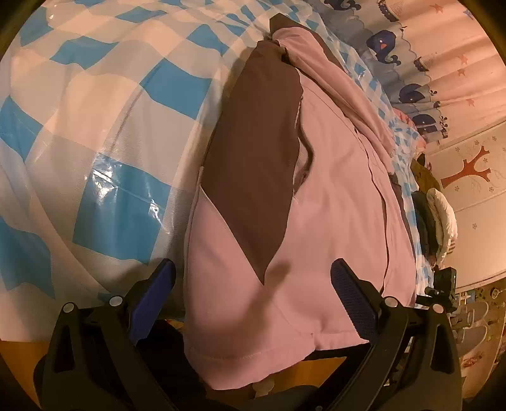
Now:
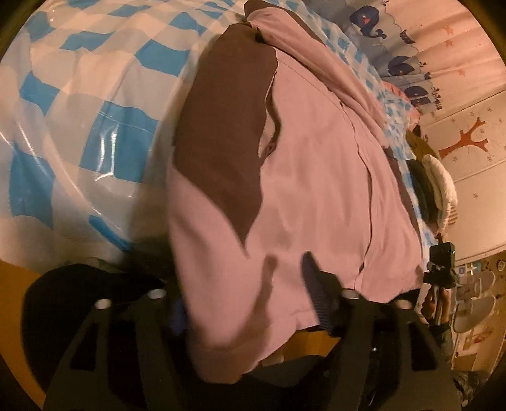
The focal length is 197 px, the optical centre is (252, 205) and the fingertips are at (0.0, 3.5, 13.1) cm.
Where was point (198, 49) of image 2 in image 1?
[221, 78]
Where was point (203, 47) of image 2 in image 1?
[226, 76]
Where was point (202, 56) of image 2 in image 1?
[227, 86]
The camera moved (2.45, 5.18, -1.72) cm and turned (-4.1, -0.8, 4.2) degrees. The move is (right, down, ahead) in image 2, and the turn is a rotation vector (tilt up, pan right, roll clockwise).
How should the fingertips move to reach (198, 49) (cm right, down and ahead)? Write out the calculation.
Match in image 1: (221, 78)
Lens distortion: too large to triangulate
Estimated depth ~ 18.4 cm
Right of the camera ~ -6.9 cm
Down from the camera ~ -20.0 cm
Offset = (right, down, depth) - fingertips = (-6.9, -20.0, 18.4) - (0.0, 3.5, 13.1) = (-6.9, -23.5, 5.3) cm
Would closing now pinch that exact spot? no
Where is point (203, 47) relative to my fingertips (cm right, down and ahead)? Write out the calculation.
Match in image 1: (226, 76)
Lens distortion: too large to triangulate
Estimated depth ~ 19.0 cm
Right of the camera ~ -6.5 cm
Down from the camera ~ -20.9 cm
Offset = (right, down, depth) - fingertips = (-6.5, -20.9, 19.0) - (0.0, 3.5, 13.1) = (-6.5, -24.4, 5.9) cm
Would closing now pinch that exact spot? no
